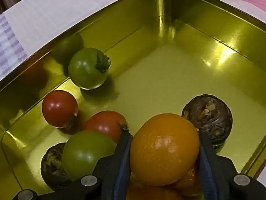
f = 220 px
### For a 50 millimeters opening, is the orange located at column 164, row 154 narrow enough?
yes

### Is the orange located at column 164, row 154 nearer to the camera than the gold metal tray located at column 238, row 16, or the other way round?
the orange

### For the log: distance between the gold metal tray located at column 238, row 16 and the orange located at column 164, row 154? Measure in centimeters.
14.7 centimeters

